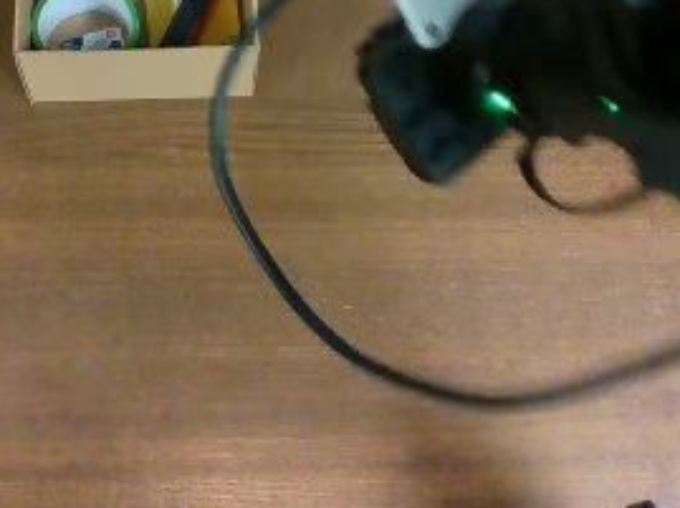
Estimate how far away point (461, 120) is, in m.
0.480
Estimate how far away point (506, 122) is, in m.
0.452
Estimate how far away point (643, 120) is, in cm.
33.9
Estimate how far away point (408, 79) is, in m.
0.469
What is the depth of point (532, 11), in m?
0.436
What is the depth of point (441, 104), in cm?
47.6
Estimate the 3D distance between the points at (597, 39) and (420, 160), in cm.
10.6
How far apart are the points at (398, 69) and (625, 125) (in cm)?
12.1
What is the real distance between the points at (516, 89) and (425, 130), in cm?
5.1
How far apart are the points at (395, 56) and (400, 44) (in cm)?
0.6
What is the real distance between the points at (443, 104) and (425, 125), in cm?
1.2
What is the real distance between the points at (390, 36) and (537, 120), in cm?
7.7
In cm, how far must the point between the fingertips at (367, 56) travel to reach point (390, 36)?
8.6
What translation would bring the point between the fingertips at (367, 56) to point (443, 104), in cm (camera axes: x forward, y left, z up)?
-9.8, -1.7, -2.4
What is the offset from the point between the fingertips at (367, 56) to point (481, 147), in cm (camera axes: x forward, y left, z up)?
-9.0, -3.5, -4.2
